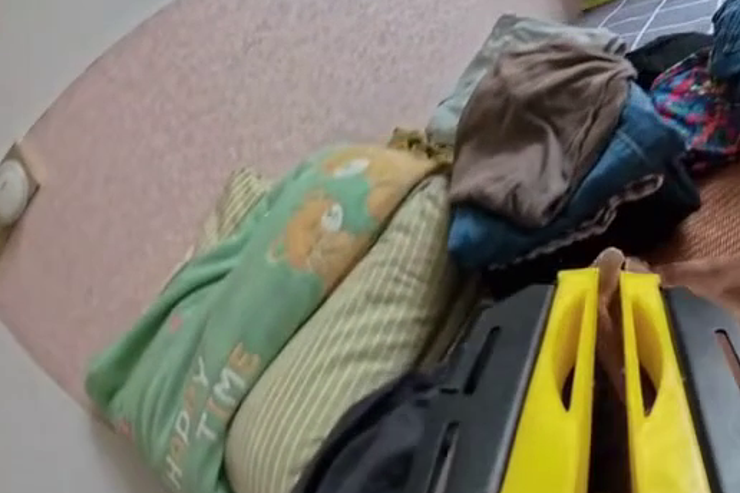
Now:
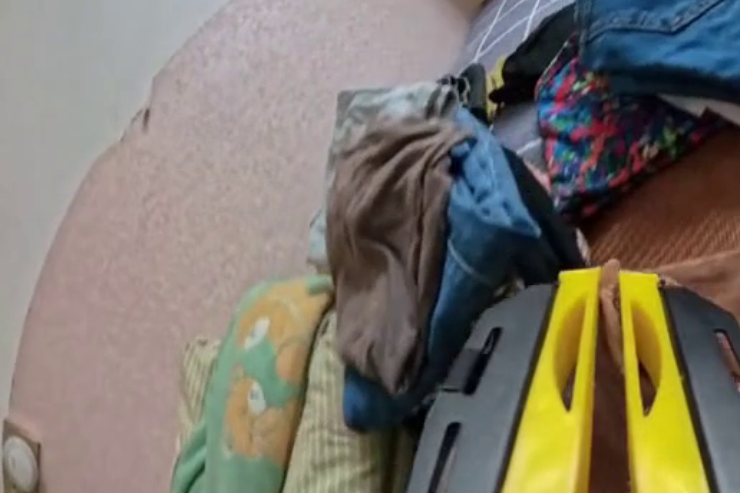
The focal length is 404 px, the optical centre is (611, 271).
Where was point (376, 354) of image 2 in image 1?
[521, 192]
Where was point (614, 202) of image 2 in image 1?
[720, 166]
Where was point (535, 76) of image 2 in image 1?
[655, 73]
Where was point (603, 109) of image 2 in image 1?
[715, 108]
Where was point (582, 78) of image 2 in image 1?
[701, 83]
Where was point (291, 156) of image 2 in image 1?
[396, 61]
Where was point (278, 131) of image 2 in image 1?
[393, 35]
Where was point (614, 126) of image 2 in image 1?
[725, 119]
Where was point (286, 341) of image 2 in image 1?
[384, 182]
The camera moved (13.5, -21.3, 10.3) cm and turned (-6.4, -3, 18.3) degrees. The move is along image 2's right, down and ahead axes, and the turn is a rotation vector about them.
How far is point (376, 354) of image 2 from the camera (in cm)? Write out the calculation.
Same point in image 1: (521, 192)
Lens distortion: too large to triangulate
Depth by eye ≈ 40.3 cm
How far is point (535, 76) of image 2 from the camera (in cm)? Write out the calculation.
Same point in image 1: (655, 73)
Lens distortion: too large to triangulate
Depth by eye ≈ 77.7 cm
